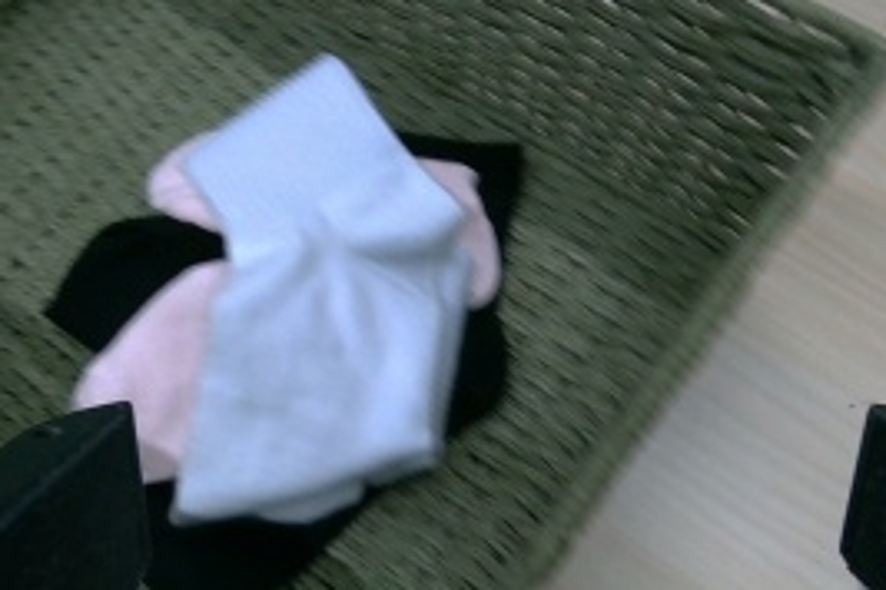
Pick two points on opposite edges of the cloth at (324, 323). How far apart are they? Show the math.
Physical size ≈ 17.2 cm
Edges: (317, 517), (334, 57)
Size in pixels = √((334 − 317)² + (517 − 57)²) = 460 px
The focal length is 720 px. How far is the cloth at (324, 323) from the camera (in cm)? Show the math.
Depth = focal length × physical size / size in pixels = 720 × 17.2 / 460 = 26.9 cm
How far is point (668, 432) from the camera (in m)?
0.29
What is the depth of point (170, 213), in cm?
31.5
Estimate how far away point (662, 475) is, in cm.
28.7
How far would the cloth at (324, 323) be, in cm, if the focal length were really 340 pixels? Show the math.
Depth = focal length × physical size / size in pixels = 340 × 17.2 / 460 = 12.7 cm
